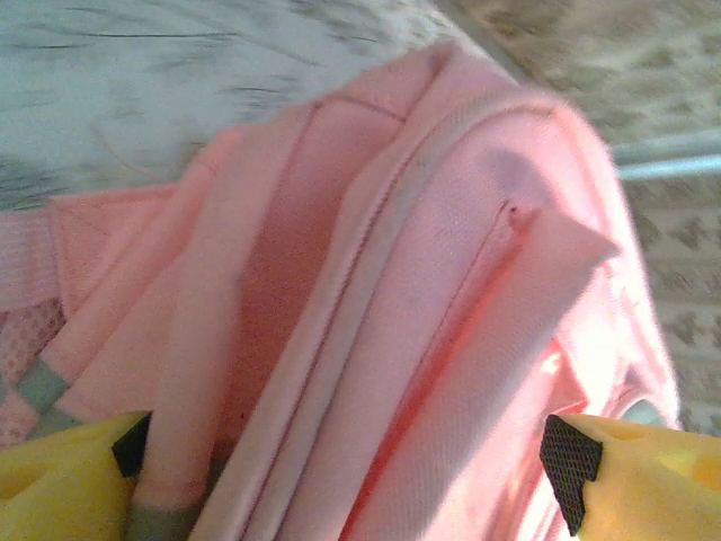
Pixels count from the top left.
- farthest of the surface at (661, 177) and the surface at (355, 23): The surface at (661, 177).
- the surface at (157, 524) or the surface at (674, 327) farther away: The surface at (674, 327).
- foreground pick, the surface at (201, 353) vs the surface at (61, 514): The surface at (61, 514).
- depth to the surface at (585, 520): 8.4 cm.
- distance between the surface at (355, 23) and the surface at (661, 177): 63.0 cm.
